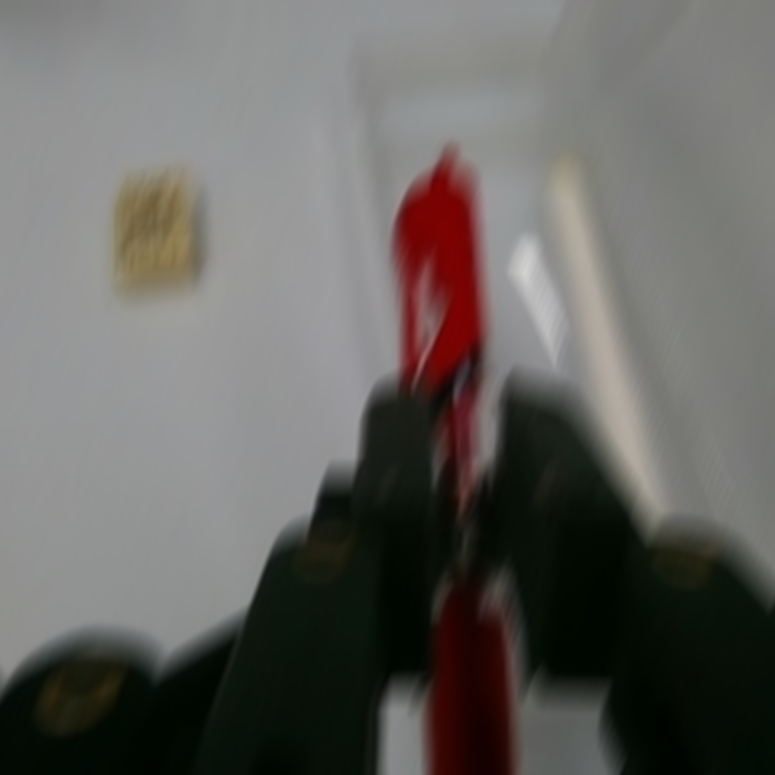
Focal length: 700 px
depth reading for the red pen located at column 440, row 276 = 0.107 m
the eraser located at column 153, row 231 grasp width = 0.024 m
